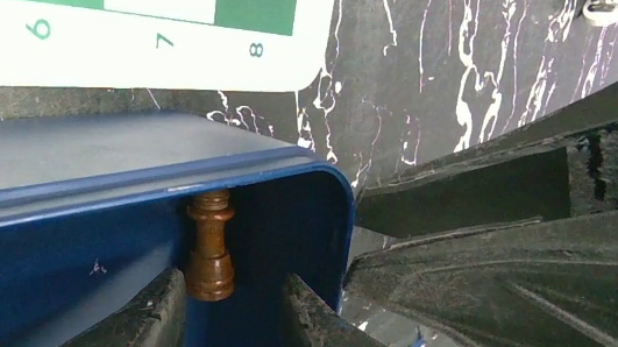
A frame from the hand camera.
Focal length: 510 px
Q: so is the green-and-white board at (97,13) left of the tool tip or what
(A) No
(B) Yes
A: B
